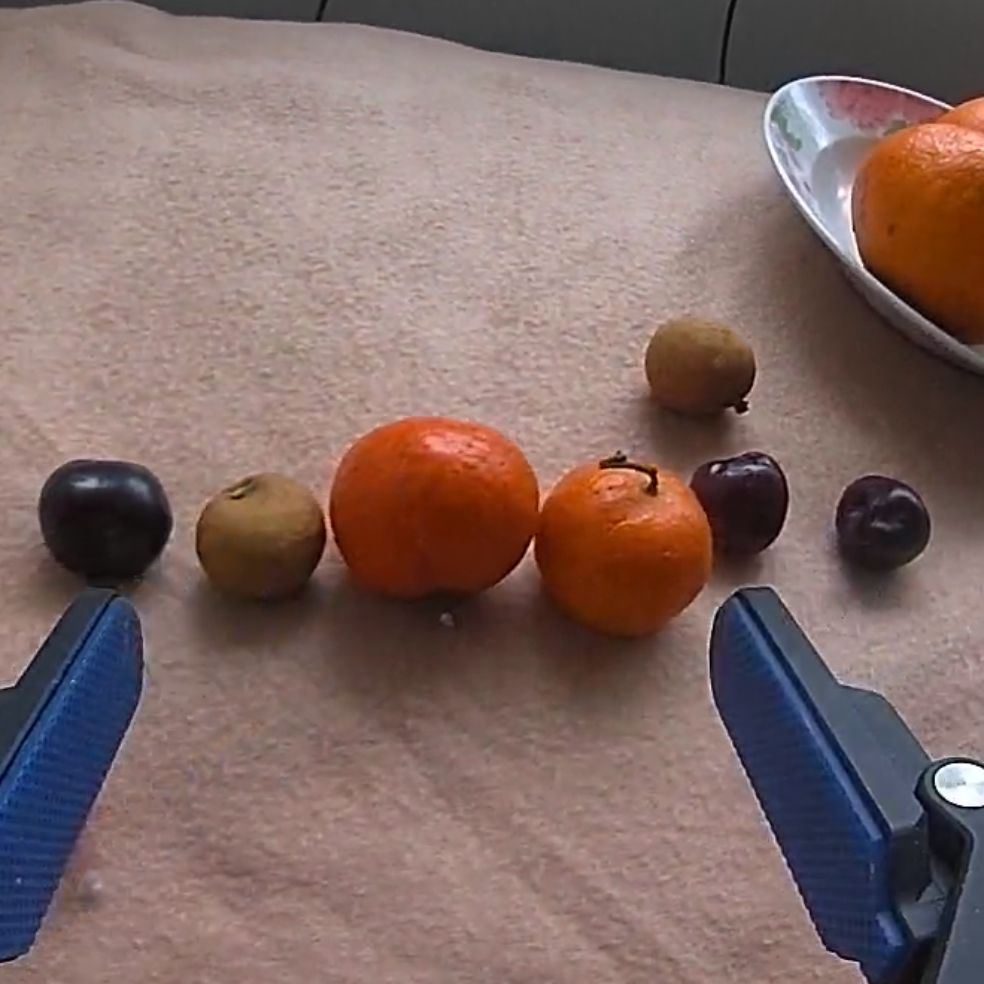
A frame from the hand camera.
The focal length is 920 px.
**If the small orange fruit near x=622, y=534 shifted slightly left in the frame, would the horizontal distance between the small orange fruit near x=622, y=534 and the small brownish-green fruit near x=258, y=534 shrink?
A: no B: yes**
B

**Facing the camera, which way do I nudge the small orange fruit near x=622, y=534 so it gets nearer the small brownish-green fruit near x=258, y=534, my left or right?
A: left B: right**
B

